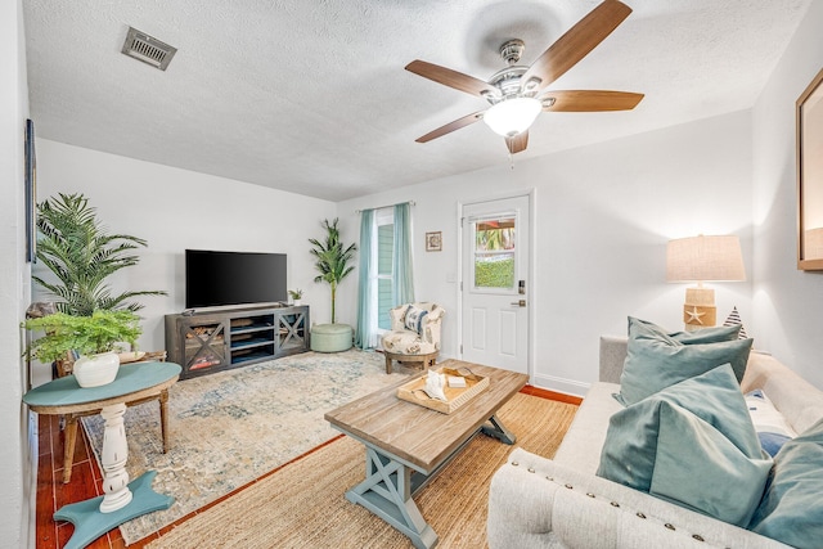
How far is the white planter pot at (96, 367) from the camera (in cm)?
145.5
